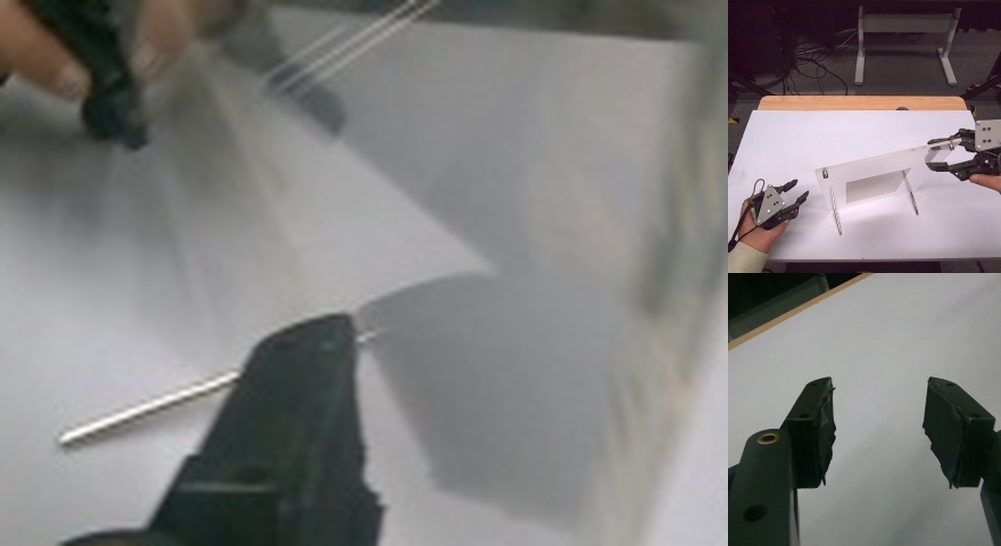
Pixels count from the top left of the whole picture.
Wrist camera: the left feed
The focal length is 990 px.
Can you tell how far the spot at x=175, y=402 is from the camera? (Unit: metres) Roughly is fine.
In this image, the depth of the spot at x=175, y=402 is roughly 0.40 meters.
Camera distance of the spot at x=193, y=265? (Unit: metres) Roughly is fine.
The spot at x=193, y=265 has a depth from the camera of 0.46 meters.
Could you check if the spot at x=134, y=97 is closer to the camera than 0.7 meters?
Yes.
